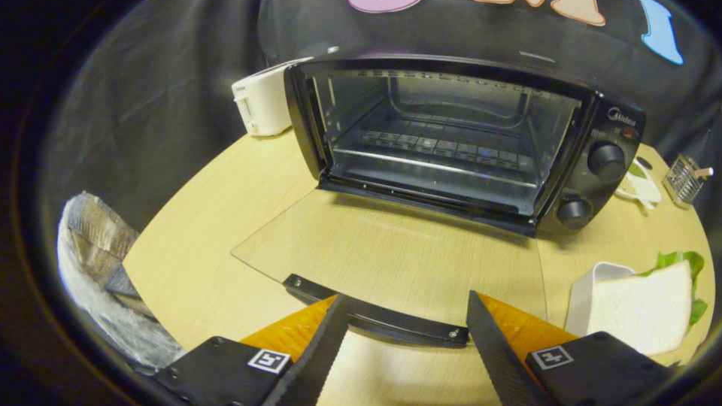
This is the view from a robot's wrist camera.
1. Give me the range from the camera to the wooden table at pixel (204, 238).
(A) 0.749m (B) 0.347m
(B) 0.347m
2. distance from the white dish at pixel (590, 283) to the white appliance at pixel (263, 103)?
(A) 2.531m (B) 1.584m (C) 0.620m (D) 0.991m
(C) 0.620m
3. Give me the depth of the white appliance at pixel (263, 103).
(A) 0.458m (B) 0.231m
(A) 0.458m
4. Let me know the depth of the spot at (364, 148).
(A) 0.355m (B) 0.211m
(A) 0.355m
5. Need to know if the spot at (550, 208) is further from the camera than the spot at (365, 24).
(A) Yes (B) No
(B) No
